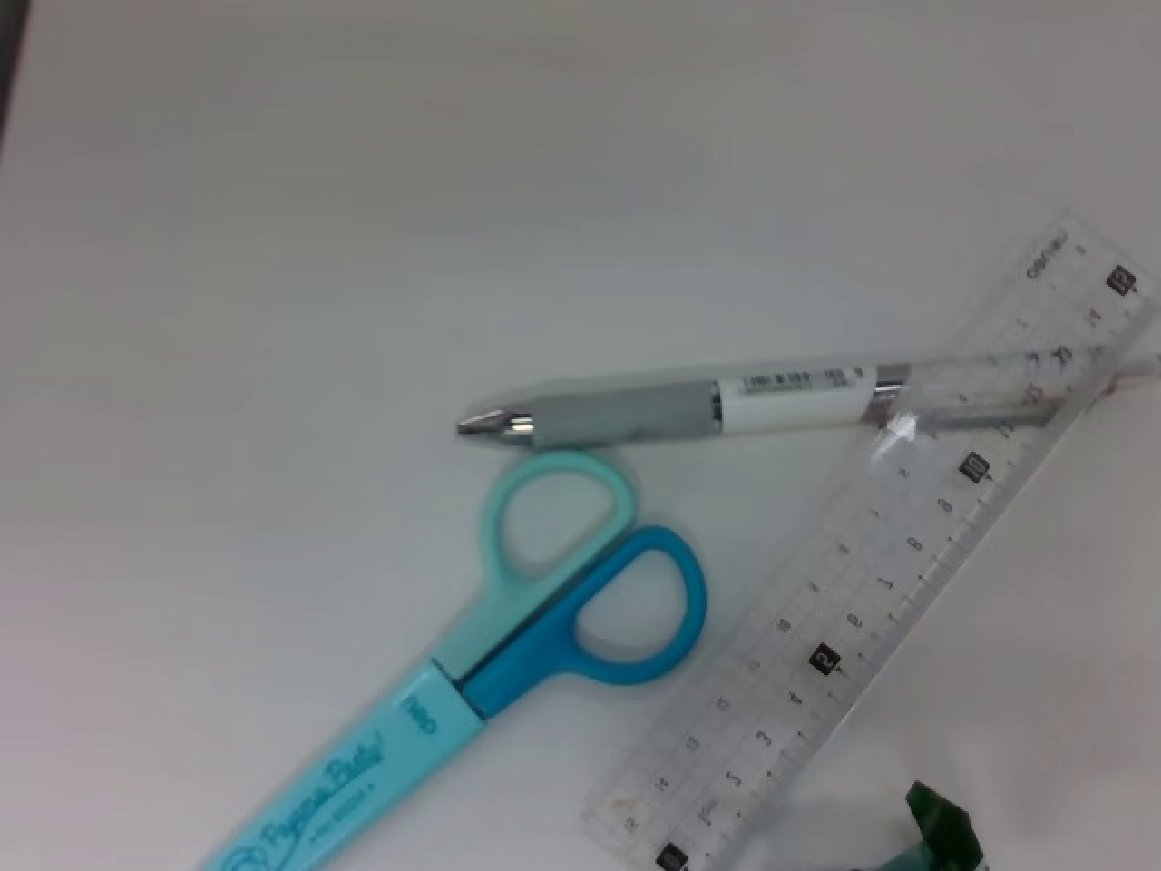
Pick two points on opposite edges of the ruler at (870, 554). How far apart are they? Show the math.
True size ≈ 2.9 cm
Edge pixels: (821, 515), (932, 603)
Apparent size = sqrt((932 - 821)^2 + (603 - 515)^2) = 142 px
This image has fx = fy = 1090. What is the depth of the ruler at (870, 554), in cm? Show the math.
Depth = focal length * true size / apparent size = 1090 * 2.9 / 142 = 22.3 cm
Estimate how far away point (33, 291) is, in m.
0.248
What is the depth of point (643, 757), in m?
0.227
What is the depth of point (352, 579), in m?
0.235
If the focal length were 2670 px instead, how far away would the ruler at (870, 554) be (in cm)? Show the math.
Depth = focal length * true size / apparent size = 2670 * 2.9 / 142 = 54.5 cm
